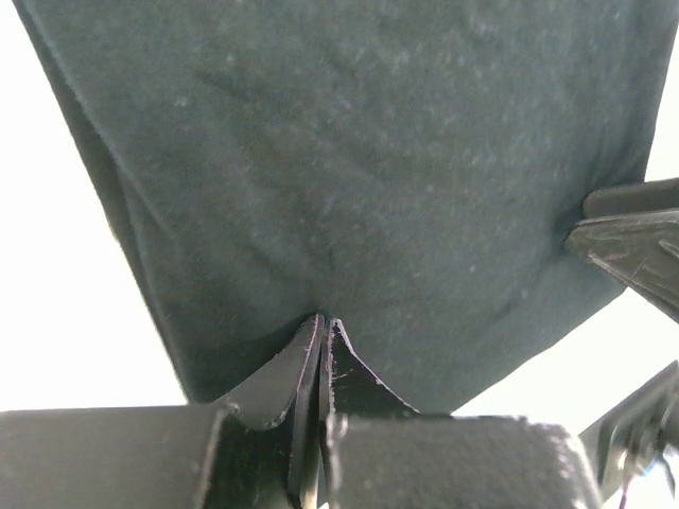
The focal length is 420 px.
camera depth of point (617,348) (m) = 0.307
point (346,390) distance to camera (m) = 0.084
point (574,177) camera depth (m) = 0.206
